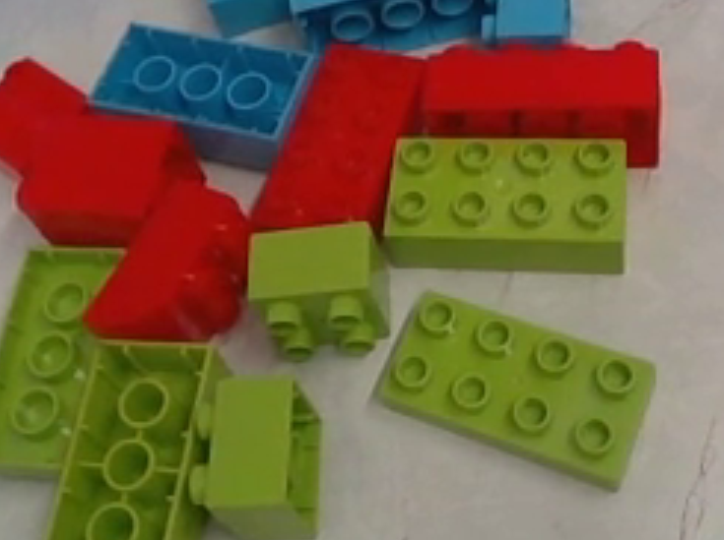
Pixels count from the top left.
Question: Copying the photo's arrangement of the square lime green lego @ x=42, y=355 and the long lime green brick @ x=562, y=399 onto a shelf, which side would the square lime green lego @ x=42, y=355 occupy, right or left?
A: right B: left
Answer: B

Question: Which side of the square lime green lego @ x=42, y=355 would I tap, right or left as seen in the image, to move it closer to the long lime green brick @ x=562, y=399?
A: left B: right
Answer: A

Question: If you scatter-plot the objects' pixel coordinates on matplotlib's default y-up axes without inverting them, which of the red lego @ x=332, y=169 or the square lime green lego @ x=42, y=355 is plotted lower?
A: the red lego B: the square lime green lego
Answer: A

